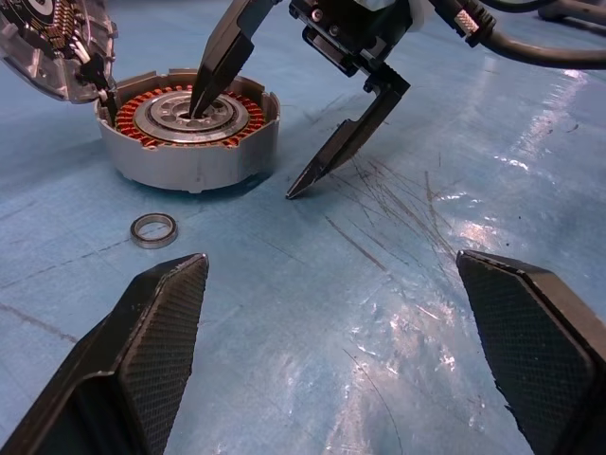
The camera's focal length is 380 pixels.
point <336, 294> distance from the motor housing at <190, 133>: 109 millimeters
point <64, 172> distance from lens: 195 millimeters
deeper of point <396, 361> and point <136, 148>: Point <136, 148>
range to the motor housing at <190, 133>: 189 millimeters
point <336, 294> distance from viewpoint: 157 millimeters
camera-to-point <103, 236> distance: 165 millimeters
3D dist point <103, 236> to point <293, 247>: 85 millimeters
